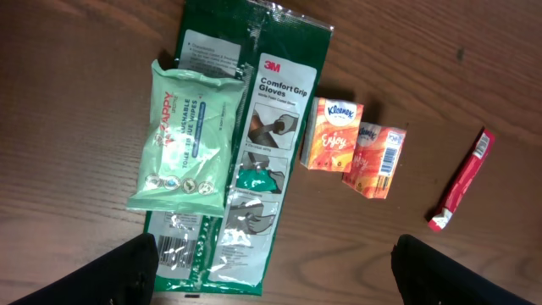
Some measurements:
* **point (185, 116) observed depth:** 9.0 inches
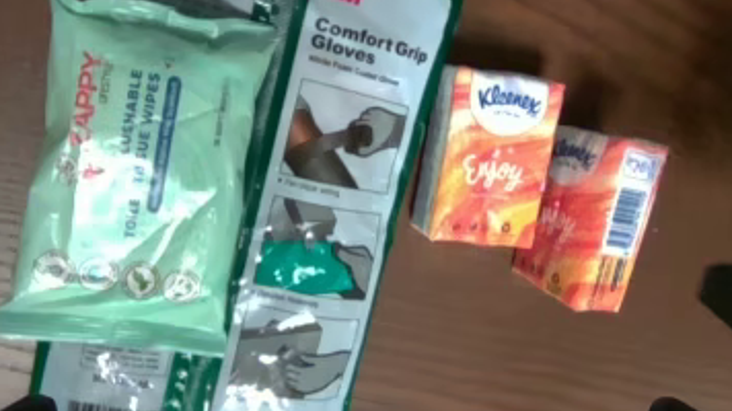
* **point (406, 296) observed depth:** 12.4 inches
